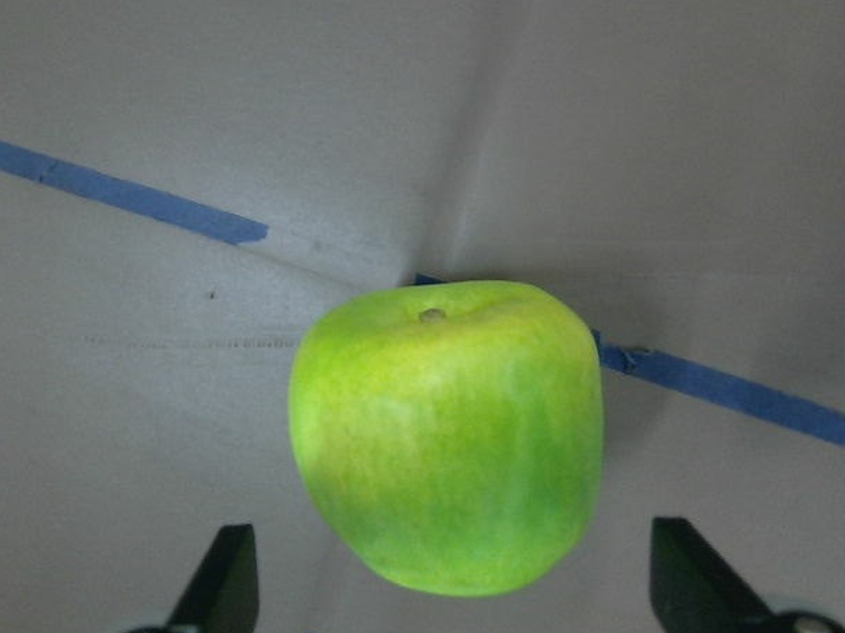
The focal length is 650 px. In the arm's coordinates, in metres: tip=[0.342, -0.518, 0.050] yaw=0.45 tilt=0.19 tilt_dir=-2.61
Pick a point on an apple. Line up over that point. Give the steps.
Apple: at (446, 435)
Where the gripper would land: (449, 535)
Gap right in the picture ≈ 0.002 m
Gap up in the picture ≈ 0.032 m
Picture right, in the arm's axes = (cos(yaw), sin(yaw)) = (cos(0.45), sin(0.45)) = (0.900, 0.435)
Picture up, in the arm's axes = (-sin(yaw), cos(yaw)) = (-0.435, 0.900)
Move = gap right × picture right + gap up × picture up = 0.002 × (0.900, 0.435) + 0.032 × (-0.435, 0.900) = (-0.012, 0.030) m
New position = tip + move = (0.342, -0.518) + (-0.012, 0.030) = (0.330, -0.488) m
Distance to move = √((-0.012)² + 0.030²) = 0.032 m
Lined up already (within 0.02 m)? 0.032 ≥ 0.02, so no
